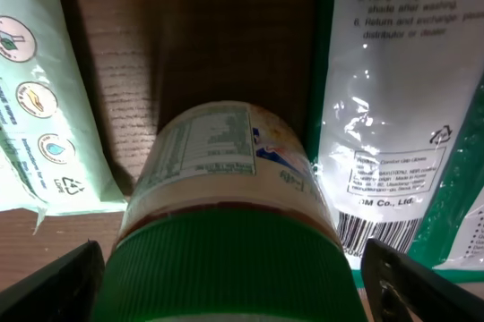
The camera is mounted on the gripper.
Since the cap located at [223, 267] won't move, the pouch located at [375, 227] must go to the left in the image to meet it.
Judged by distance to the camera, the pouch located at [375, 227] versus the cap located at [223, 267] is farther.
